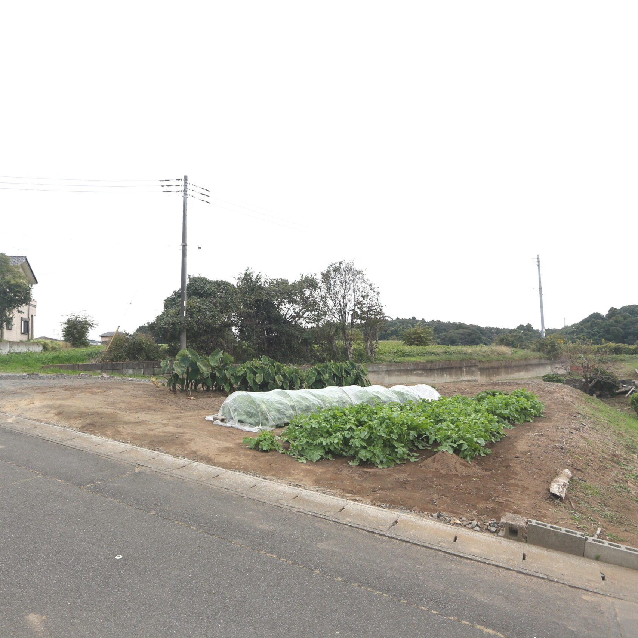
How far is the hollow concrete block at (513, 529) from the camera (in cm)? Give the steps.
Opposite edges: (500, 524), (527, 529)
Physical span ≈ 27.6 cm
Span in pixels = √((527 − 500)² + (529 − 524)²) = 27 px
Focal length ≈ 460 px
Depth = focal length × physical span / span in pixels = 460 × 27.6 / 27 = 470.2 cm
